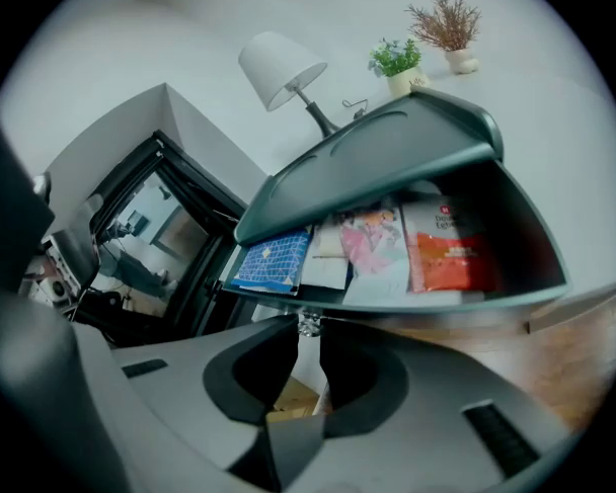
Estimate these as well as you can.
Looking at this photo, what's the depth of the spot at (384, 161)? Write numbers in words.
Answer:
Three inches.
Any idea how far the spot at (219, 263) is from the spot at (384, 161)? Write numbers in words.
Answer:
Forty-eight inches.
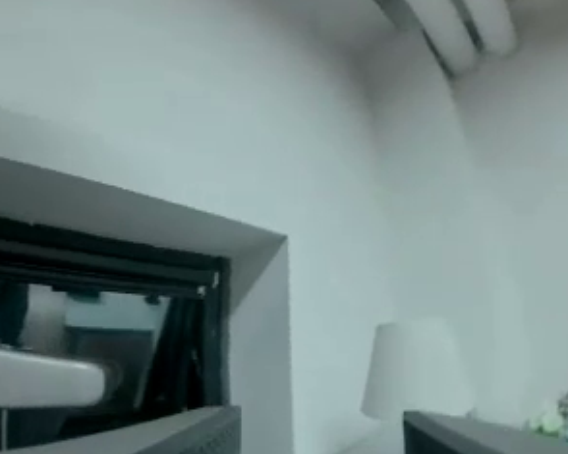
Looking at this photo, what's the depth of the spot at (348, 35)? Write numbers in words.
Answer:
Fifty-seven inches.
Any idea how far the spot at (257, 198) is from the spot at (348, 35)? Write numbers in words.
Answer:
Fifty inches.
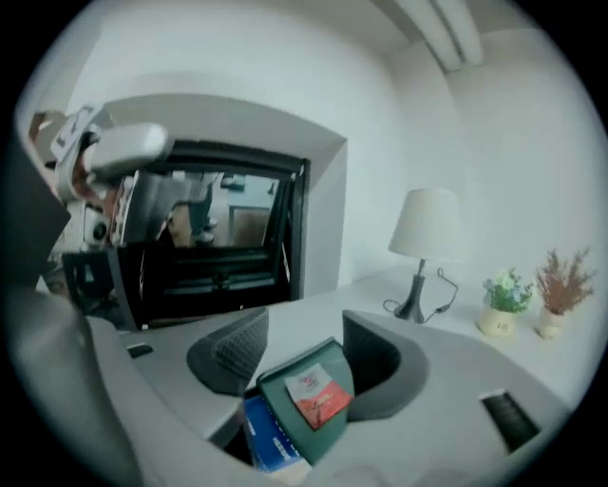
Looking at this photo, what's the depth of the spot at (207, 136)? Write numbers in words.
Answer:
Seventeen inches.
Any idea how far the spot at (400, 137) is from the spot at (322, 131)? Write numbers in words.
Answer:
Twenty-six inches.
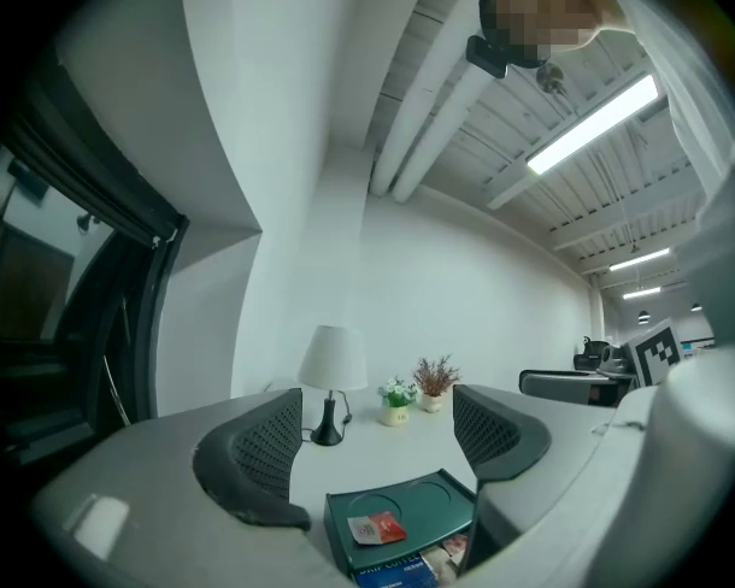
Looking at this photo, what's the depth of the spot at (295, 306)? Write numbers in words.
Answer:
Forty-one inches.
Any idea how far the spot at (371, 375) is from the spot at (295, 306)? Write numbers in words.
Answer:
Thirty inches.
